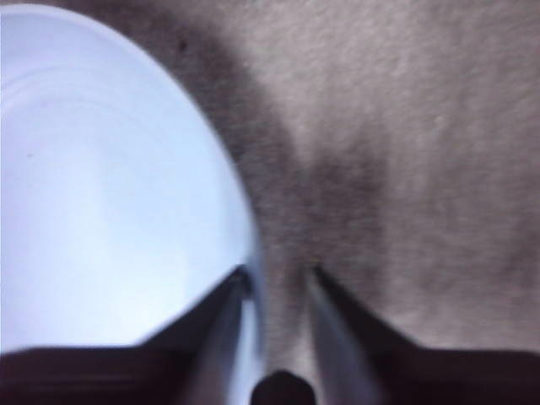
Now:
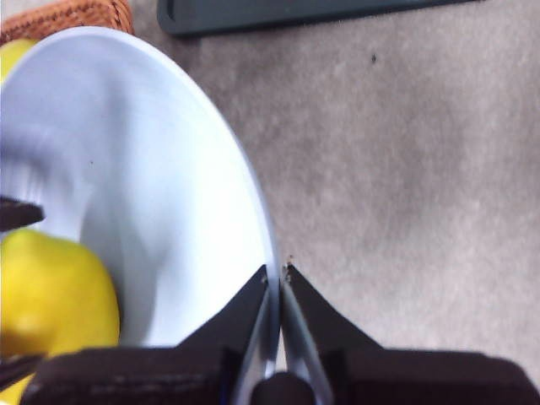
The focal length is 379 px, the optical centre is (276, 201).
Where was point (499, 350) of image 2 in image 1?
out of view
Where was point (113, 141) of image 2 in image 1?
out of view
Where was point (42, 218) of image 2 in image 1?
out of view
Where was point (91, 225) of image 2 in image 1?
out of view
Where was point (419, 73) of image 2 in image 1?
[250, 77]
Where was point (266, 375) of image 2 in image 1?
moved
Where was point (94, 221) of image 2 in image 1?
out of view
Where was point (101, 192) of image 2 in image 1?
out of view
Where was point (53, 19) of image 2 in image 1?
out of view
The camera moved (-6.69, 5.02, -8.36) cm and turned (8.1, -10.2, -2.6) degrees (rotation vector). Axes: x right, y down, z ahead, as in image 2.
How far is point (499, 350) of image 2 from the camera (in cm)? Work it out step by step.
Match in image 1: out of view, so can't triangulate
Depth ≈ 19.7 cm
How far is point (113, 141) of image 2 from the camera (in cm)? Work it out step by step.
Match in image 1: out of view, so can't triangulate
Depth ≈ 18.4 cm
